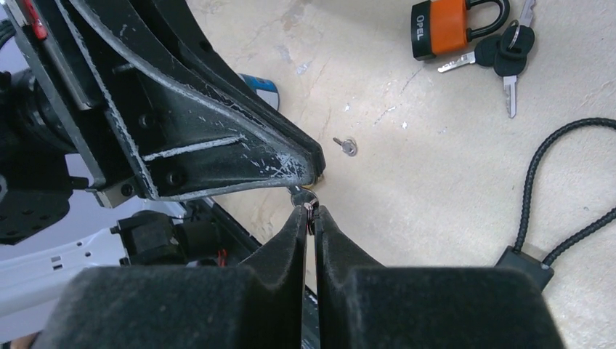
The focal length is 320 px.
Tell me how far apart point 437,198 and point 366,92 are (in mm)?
130

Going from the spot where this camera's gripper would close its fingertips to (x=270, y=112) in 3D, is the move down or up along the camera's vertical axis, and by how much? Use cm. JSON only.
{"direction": "up", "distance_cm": 4.5}

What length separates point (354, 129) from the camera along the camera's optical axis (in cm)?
34.2

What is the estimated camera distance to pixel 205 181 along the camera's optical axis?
0.502 ft

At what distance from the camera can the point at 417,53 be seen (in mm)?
272

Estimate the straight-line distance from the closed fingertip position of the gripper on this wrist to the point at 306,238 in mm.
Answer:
48

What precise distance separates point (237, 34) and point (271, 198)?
0.250 metres

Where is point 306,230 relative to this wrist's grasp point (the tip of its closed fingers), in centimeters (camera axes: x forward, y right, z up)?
(-3.4, -0.1, -0.4)

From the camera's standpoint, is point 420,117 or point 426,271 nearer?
point 426,271

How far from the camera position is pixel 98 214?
66.2cm

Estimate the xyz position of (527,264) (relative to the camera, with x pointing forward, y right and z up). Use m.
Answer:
(0.230, 0.157, -0.062)

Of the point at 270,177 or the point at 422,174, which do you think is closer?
the point at 270,177

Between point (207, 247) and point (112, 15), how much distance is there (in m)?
0.409

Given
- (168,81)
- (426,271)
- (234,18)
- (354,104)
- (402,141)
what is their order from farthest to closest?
(234,18)
(354,104)
(402,141)
(168,81)
(426,271)

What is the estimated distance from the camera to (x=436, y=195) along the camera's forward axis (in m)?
0.288

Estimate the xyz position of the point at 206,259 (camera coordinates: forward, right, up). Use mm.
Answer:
(511, -174, -130)

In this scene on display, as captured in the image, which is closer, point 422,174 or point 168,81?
point 168,81

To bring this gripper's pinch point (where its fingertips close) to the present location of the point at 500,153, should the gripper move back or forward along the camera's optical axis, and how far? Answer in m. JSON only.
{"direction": "forward", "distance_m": 0.103}

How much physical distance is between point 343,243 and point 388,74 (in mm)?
257

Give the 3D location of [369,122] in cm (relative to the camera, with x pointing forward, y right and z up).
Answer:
(33.0, 5.8, 6.0)

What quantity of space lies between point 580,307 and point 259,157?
0.834 feet

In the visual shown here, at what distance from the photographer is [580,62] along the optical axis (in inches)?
8.54

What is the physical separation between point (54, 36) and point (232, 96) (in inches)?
2.74

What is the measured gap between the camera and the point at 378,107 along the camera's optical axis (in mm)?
322

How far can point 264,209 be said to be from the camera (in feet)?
1.478

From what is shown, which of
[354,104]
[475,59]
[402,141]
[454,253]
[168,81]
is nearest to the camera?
[168,81]

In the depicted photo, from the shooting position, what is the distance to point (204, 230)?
1.597 feet
